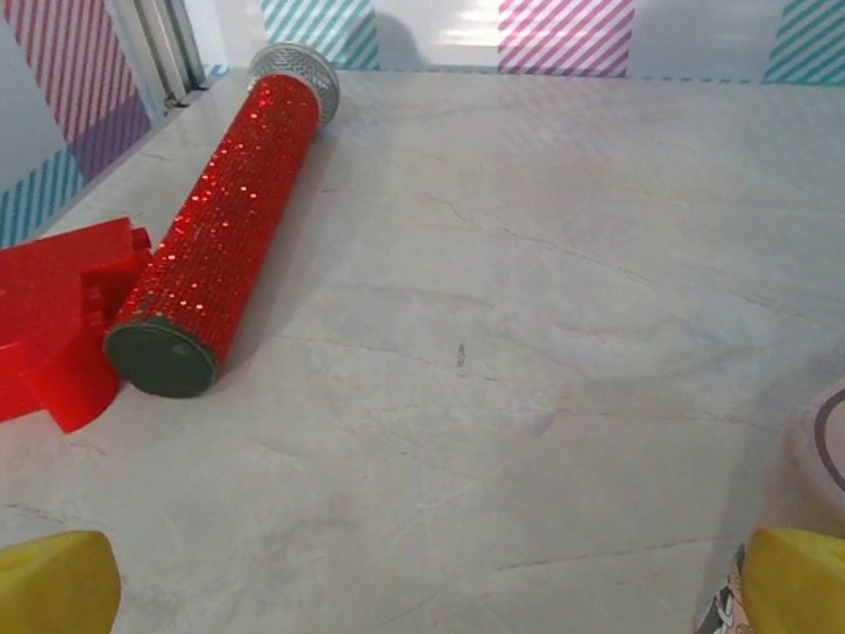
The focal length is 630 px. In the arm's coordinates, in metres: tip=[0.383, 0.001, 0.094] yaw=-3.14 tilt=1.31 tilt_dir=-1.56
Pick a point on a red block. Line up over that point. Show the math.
Red block: pixel (19, 321)
Spot straight below the gripper: below the picture
Gap right in the picture ≈ -0.139 m
Gap up in the picture ≈ 0.114 m
Picture right, in the arm's axes = (cos(yaw), sin(yaw)) = (cos(-3.14), sin(-3.14)) = (-1.000, -0.002)
Picture up, in the arm's axes = (-sin(yaw), cos(yaw)) = (0.002, -1.000)
Move = gap right × picture right + gap up × picture up = -0.139 × (-1.000, -0.002) + 0.114 × (0.002, -1.000) = (0.139, -0.114) m
Goal = tip + move = (0.383, 0.001) + (0.139, -0.114) = (0.522, -0.113) m
Distance to move = √(0.139² + (-0.114)²) = 0.180 m
Lined up before moving (within 0.02 m)? 0.180 ≥ 0.02, so no
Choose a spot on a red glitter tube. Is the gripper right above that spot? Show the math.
Red glitter tube: pixel (227, 226)
Spot straight below the gripper: below the picture
Gap right in the picture ≈ -0.077 m
Gap up in the picture ≈ 0.161 m
Picture right, in the arm's axes = (cos(yaw), sin(yaw)) = (cos(-3.14), sin(-3.14)) = (-1.000, -0.002)
Picture up, in the arm's axes = (-sin(yaw), cos(yaw)) = (0.002, -1.000)
Move = gap right × picture right + gap up × picture up = -0.077 × (-1.000, -0.002) + 0.161 × (0.002, -1.000) = (0.077, -0.161) m
Goal = tip + move = (0.383, 0.001) + (0.077, -0.161) = (0.460, -0.160) m
Distance to move = √(0.077² + (-0.161)²) = 0.178 m
Lined up (within 0.02 m)? 0.178 ≥ 0.02, so no
